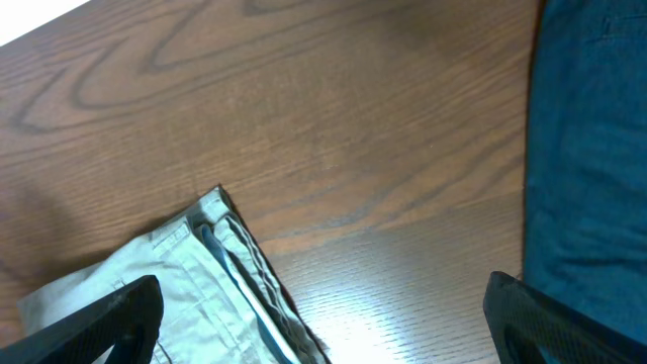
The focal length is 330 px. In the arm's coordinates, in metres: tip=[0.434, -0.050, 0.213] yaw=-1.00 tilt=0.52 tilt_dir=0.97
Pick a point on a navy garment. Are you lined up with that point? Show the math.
Navy garment: pixel (584, 264)
Spot straight below the gripper: (372, 228)
Offset right in the image ≈ 0.171 m
Offset up in the image ≈ -0.024 m
Image right, in the arm's axes = (cos(yaw), sin(yaw)) = (cos(-1.00), sin(-1.00)) = (0.540, -0.841)
Image up, in the arm's axes = (-sin(yaw), cos(yaw)) = (0.841, 0.540)
Move = offset right * image right + offset up * image up = 0.171 * (0.540, -0.841) + (-0.024) * (0.841, 0.540) = (0.072, -0.157) m
Goal = tip + move = (0.434, -0.050) + (0.072, -0.157) = (0.506, -0.207) m
Distance to move = sqrt(0.072^2 + (-0.157)^2) = 0.173 m
Lined up (within 0.02 m)? 0.173 >= 0.02, so no
